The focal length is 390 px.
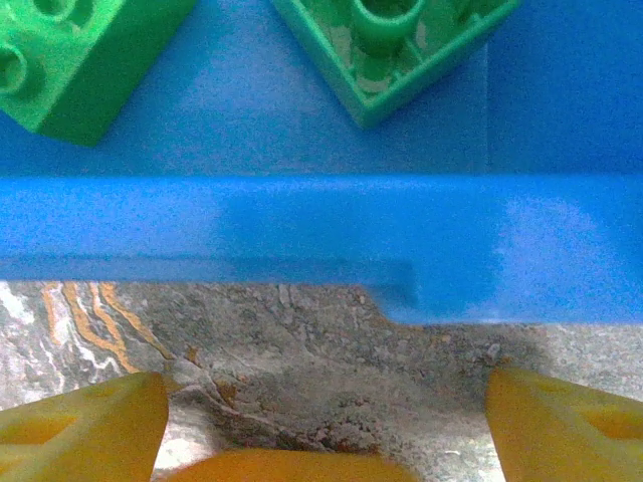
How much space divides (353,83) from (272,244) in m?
0.045

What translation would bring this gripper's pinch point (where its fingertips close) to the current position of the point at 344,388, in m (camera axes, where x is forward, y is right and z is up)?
(0.005, 0.004, -0.002)

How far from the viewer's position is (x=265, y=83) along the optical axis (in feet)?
0.313

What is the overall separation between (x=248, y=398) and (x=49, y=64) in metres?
0.086

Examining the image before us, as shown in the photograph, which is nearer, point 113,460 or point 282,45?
point 113,460

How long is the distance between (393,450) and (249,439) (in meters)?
0.037

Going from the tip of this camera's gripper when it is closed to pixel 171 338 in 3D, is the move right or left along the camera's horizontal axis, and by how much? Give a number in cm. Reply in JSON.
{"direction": "left", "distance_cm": 4.0}

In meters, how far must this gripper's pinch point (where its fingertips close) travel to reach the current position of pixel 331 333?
0.013

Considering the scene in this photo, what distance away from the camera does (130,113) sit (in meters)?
0.097

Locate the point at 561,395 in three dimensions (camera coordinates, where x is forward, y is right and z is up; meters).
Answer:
(0.075, 0.046, -0.030)

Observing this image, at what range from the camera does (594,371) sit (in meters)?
0.095

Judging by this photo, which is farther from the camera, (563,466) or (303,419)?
(303,419)

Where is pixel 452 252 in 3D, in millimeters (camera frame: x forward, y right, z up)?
(38, 13, -1)

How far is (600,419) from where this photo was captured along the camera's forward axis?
0.071m

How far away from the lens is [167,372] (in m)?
0.101

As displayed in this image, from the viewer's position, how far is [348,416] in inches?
3.91

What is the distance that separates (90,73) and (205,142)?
2.7 centimetres

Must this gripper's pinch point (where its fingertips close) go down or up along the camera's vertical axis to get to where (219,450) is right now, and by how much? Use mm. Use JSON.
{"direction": "down", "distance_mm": 19}

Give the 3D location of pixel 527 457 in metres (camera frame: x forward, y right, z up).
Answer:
(0.077, 0.040, -0.043)

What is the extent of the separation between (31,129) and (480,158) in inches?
3.86

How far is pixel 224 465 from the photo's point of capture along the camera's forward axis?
9.6cm

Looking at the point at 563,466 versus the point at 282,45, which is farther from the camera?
the point at 282,45

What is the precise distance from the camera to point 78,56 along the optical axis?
7.5cm

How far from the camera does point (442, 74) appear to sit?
88 millimetres

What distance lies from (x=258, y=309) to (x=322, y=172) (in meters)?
0.038
